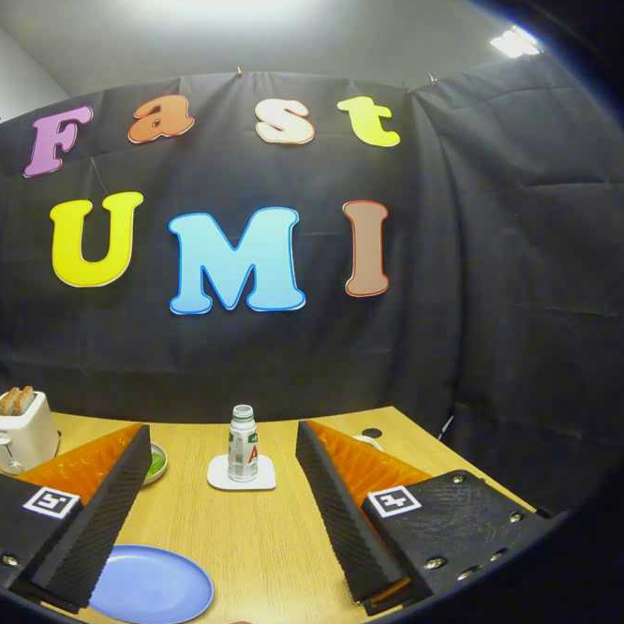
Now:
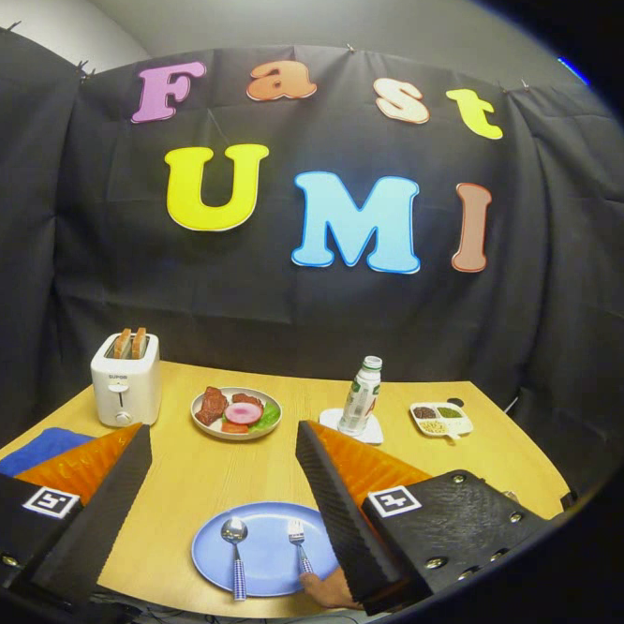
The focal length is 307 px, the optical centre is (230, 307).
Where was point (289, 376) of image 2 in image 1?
[186, 423]
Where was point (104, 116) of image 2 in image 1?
[1, 170]
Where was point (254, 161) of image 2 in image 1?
[129, 210]
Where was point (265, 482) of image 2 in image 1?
[144, 526]
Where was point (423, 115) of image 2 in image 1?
[307, 134]
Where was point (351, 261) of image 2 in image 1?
[230, 304]
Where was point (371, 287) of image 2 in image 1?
[256, 327]
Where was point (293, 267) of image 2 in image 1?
[173, 316]
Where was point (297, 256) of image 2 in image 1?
[175, 305]
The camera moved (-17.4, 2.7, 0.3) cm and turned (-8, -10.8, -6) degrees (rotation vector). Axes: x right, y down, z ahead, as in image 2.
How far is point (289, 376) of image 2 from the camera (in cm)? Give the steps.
Match in image 1: (186, 423)
Lens distortion: too large to triangulate
Depth ≈ 90.8 cm
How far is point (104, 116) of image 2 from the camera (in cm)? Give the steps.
Match in image 1: (1, 170)
Lens distortion: too large to triangulate
Depth ≈ 89.9 cm
